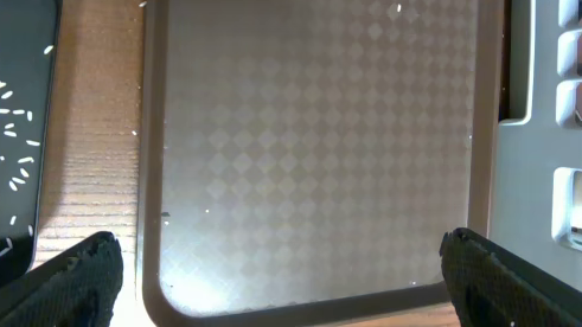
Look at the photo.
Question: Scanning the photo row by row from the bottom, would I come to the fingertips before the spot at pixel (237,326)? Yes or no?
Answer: no

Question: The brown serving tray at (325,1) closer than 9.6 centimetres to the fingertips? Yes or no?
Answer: no

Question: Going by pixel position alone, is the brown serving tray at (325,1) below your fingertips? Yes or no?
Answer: no

